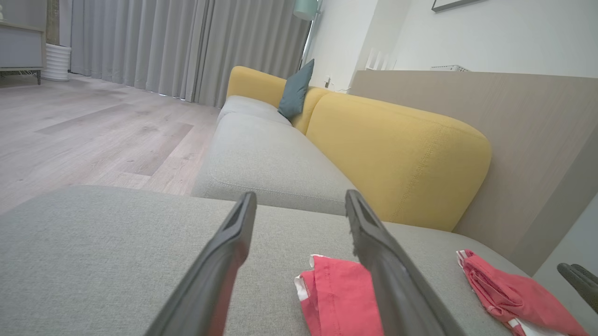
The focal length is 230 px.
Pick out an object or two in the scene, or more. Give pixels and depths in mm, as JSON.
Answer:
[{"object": "yellow backrest", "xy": [396, 153], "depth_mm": 773}]

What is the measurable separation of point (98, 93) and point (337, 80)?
2524 mm

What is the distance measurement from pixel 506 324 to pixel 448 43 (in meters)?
1.578

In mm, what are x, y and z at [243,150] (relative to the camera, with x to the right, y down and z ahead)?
(-200, -102, 825)

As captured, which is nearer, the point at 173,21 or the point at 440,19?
the point at 440,19

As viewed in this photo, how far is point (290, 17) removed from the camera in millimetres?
3299

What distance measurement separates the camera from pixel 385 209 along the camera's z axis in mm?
782

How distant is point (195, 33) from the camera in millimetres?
3070

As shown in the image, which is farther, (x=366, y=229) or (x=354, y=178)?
(x=354, y=178)

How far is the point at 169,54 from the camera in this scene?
3.108 m

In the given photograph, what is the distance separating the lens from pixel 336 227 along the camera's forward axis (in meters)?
0.483

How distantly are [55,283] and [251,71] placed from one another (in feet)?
9.507

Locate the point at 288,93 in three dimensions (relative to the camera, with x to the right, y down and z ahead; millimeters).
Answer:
(-89, -743, 1996)

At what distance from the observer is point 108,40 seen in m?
2.878

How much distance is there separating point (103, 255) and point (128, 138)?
1.586m

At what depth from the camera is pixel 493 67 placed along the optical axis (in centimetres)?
107.3

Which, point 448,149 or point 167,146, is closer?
point 448,149

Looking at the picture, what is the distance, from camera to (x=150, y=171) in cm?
120.1
